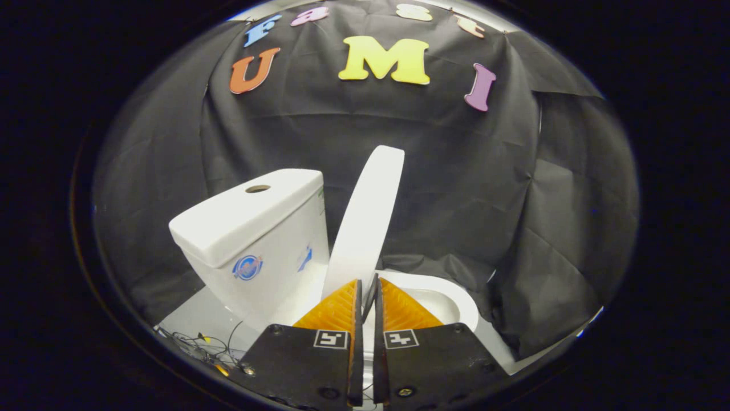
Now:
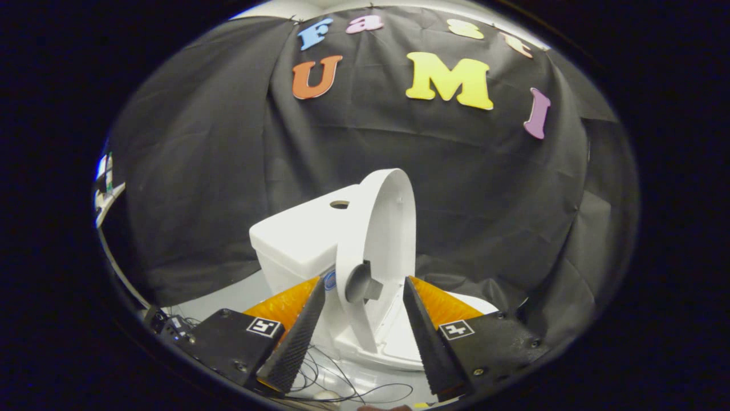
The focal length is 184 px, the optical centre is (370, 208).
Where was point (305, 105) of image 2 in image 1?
[240, 99]
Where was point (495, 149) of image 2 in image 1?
[435, 122]
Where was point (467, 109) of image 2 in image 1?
[403, 85]
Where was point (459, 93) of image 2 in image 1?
[393, 71]
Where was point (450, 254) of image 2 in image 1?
[401, 233]
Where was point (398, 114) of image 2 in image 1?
[331, 97]
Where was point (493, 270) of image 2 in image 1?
[451, 245]
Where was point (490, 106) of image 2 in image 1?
[427, 81]
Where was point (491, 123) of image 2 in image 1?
[428, 97]
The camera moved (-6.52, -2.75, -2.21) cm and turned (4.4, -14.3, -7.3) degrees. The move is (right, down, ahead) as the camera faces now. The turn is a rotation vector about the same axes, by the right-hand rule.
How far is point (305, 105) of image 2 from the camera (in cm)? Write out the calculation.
In image 1: (240, 99)
Lens distortion: too large to triangulate
Depth by eye ≈ 85.2 cm
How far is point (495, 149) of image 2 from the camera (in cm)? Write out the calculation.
In image 1: (435, 122)
Lens distortion: too large to triangulate
Depth by eye ≈ 64.4 cm
